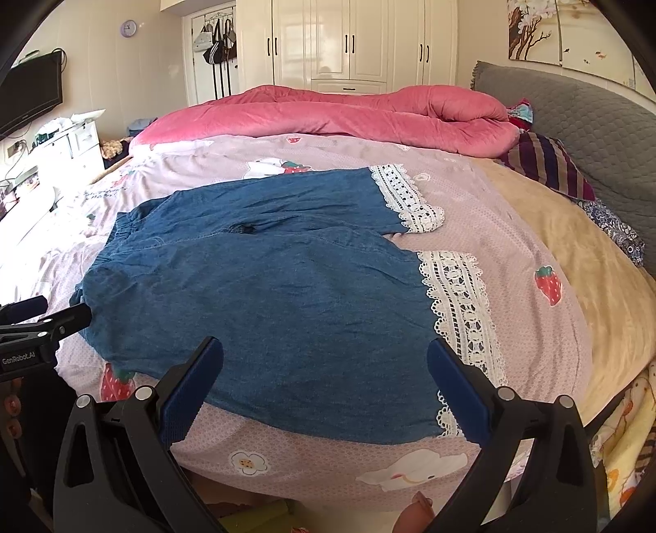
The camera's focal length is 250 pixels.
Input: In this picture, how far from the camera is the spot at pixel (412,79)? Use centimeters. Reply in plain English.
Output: The spot at pixel (412,79) has a depth from the camera of 201.3 cm.
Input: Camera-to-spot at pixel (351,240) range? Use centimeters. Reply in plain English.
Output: The estimated depth of the spot at pixel (351,240) from the camera is 27.1 cm.
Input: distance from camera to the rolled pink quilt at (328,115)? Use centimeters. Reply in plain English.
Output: The camera is separated from the rolled pink quilt at (328,115) by 66.7 cm.
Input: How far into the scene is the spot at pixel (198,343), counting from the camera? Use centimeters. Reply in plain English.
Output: From the lens, the spot at pixel (198,343) is about 18.6 cm away.
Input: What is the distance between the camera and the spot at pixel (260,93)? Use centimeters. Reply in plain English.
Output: The spot at pixel (260,93) has a depth from the camera of 122.5 cm.
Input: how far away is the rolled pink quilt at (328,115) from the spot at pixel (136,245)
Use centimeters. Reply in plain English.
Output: The 3D distance between the spot at pixel (136,245) and the rolled pink quilt at (328,115) comes to 64.4 cm.
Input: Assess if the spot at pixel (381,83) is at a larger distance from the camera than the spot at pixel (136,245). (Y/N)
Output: Y
